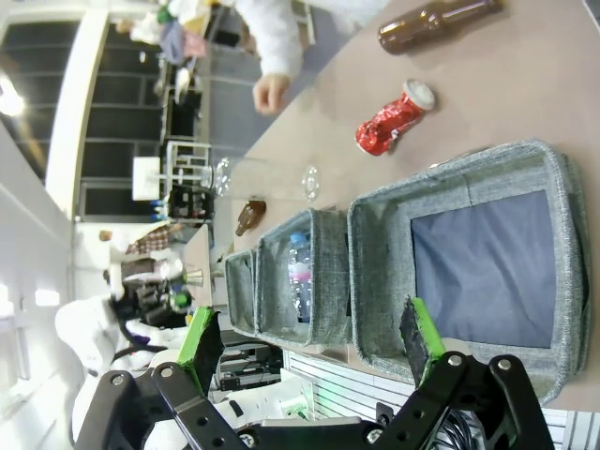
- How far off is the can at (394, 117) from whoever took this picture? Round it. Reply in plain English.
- From the viewpoint of this photo, the can at (394, 117) is 0.4 m away.
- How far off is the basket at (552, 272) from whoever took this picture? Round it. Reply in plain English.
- From the viewpoint of this photo, the basket at (552, 272) is 0.3 m away.
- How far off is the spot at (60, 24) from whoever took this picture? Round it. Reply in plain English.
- From the viewpoint of this photo, the spot at (60, 24) is 4.1 m away.
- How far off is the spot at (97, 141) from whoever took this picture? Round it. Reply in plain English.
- From the viewpoint of this photo, the spot at (97, 141) is 5.0 m away.
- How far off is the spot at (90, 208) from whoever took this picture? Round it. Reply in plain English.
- From the viewpoint of this photo, the spot at (90, 208) is 5.0 m away.
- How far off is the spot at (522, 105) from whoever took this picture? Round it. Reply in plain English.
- From the viewpoint of this photo, the spot at (522, 105) is 0.3 m away.
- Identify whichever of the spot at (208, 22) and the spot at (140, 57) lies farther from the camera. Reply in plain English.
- Ranking the spot at (208, 22) and the spot at (140, 57) by depth, the farther comes out as the spot at (140, 57).
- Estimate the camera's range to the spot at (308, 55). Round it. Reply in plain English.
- Seen from the camera, the spot at (308, 55) lies at a depth of 2.6 m.
